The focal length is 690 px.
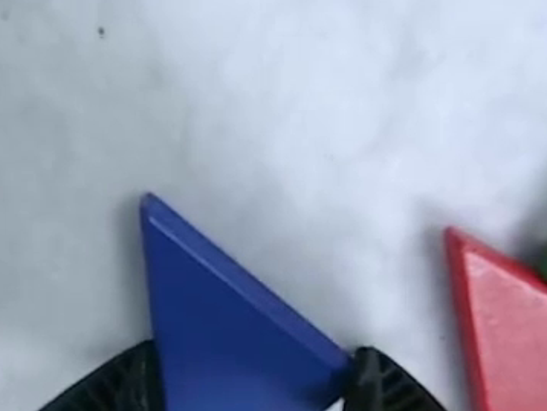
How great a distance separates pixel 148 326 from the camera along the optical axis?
121 mm

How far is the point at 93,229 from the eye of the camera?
11.4 centimetres

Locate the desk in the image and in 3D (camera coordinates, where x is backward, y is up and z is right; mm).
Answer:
(179, 43), at (-105, 24, -14)

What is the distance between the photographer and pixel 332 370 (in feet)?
0.383

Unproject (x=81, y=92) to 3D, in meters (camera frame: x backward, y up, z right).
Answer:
(-0.106, 0.017, -0.030)

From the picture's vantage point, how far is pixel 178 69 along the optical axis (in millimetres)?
106

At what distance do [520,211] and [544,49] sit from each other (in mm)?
26

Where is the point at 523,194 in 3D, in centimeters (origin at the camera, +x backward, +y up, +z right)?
(-11.7, 0.2, 4.1)

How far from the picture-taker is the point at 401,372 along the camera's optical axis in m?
0.111

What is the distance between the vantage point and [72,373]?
12.4 centimetres

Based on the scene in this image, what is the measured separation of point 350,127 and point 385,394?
0.042 m

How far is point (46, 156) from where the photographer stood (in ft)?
0.359

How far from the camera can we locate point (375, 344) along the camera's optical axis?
0.125 meters

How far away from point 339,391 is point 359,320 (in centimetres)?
1.3

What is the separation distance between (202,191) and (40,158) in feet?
0.087
